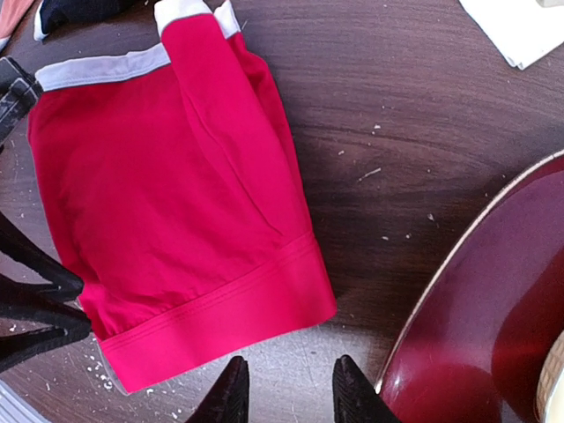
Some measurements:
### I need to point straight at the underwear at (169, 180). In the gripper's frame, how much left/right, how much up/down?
Shift 68 millimetres to the left and 38 millimetres up.

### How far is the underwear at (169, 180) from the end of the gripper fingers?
120 millimetres away.

